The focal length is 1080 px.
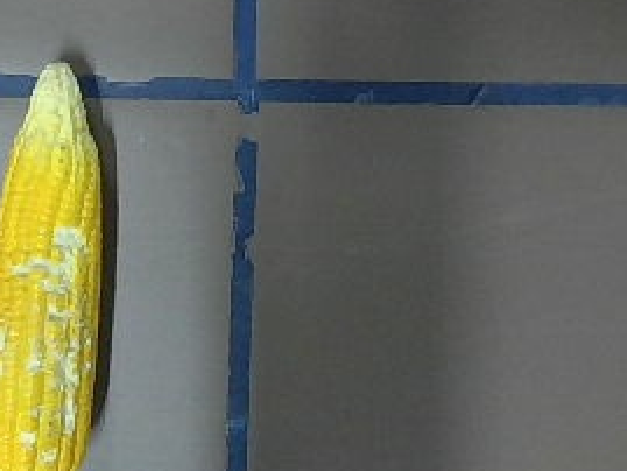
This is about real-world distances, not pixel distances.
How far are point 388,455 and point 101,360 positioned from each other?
0.463ft

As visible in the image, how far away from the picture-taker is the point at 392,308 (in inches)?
19.97

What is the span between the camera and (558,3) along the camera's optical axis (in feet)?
1.603

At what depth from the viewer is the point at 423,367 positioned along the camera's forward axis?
1.689ft

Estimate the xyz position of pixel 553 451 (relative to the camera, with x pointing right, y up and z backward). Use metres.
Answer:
(0.110, -0.100, -0.530)

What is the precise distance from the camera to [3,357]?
443 millimetres

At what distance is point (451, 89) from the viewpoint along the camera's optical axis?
0.490 meters

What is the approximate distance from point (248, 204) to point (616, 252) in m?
0.168

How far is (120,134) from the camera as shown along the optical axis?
476 millimetres

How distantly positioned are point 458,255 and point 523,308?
0.039m

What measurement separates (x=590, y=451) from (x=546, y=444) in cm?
2.1

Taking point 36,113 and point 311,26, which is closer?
point 36,113

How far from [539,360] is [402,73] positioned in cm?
14.7

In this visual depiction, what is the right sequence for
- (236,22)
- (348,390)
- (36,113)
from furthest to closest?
(348,390) → (236,22) → (36,113)

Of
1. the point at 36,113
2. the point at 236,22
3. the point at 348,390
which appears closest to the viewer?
the point at 36,113

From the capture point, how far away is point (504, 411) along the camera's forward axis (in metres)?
0.524

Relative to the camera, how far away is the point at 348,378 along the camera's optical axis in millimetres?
511

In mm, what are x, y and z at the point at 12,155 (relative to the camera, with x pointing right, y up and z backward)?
(-127, 34, -445)

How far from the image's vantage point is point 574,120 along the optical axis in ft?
1.640

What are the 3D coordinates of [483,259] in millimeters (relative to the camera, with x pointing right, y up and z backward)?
(76, -11, -508)

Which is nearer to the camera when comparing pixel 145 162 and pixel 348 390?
pixel 145 162

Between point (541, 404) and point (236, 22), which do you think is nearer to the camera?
point (236, 22)

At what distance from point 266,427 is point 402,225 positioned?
0.113 m
